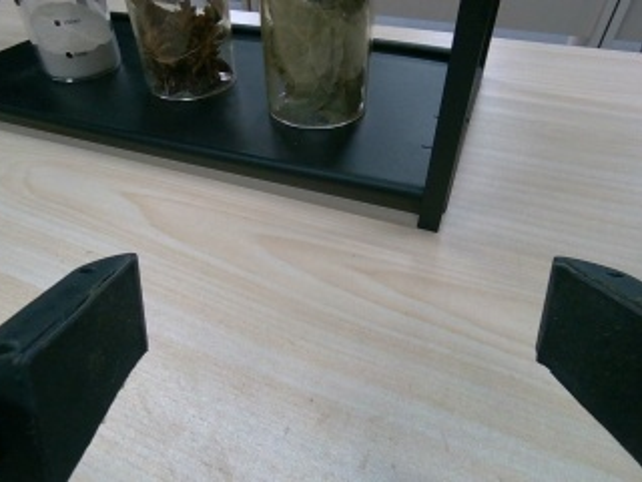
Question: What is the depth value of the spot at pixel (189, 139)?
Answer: 26.0 centimetres.

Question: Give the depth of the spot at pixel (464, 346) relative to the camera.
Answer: That's 16.5 centimetres.

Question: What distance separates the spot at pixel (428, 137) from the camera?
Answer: Depth: 25.9 centimetres.

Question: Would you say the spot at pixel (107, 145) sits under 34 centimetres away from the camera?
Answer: Yes

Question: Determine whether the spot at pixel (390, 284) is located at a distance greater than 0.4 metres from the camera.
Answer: No

